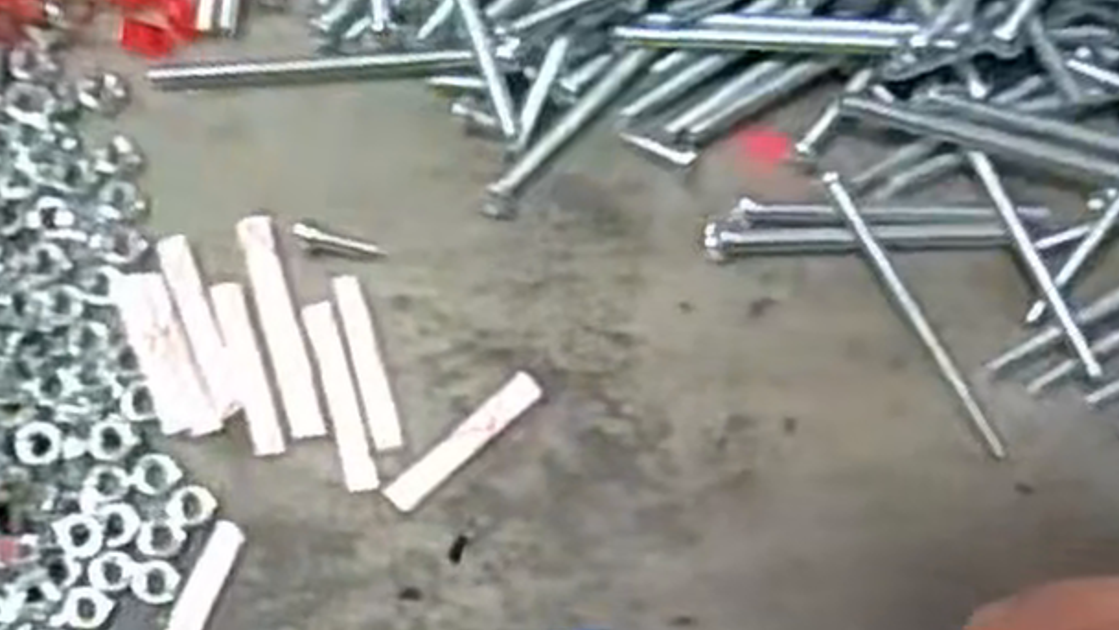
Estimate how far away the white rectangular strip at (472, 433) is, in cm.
23.8
